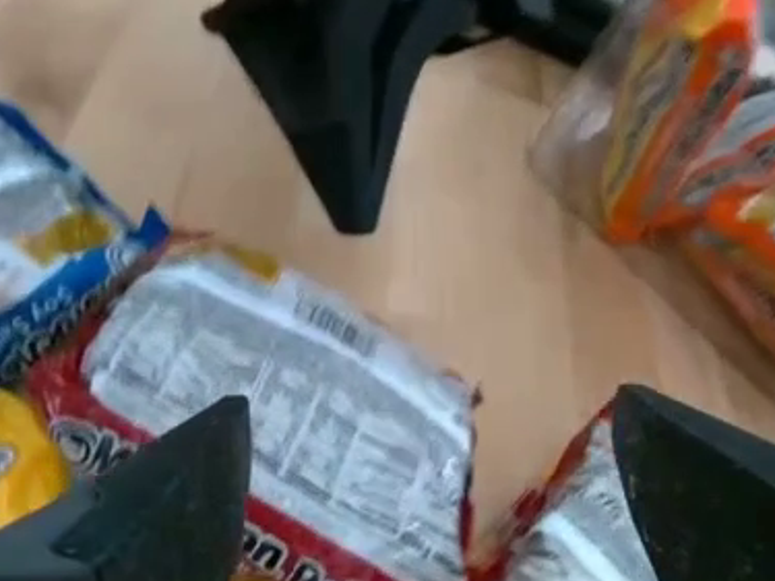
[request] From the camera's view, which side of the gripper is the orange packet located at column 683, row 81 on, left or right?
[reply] right
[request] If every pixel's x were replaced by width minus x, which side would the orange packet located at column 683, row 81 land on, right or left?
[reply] left
